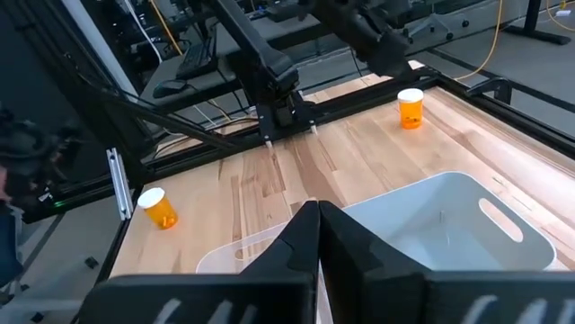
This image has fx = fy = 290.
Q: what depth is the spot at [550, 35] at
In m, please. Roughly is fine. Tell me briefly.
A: The camera depth at the spot at [550, 35] is 2.7m.
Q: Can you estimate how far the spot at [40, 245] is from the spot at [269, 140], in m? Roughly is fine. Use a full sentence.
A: In the real scene, the spot at [269, 140] and the spot at [40, 245] are separated by 2.4m, point to point.
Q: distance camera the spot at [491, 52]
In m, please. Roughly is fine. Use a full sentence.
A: In camera coordinates, the spot at [491, 52] has a depth of 2.7m.
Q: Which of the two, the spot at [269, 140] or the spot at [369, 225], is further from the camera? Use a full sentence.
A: Depth comparison of the spot at [269, 140] and the spot at [369, 225]: the farther is the spot at [269, 140].
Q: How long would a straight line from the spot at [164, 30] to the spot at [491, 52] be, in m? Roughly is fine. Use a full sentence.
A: The Euclidean distance from the spot at [164, 30] to the spot at [491, 52] measures 3.4m.
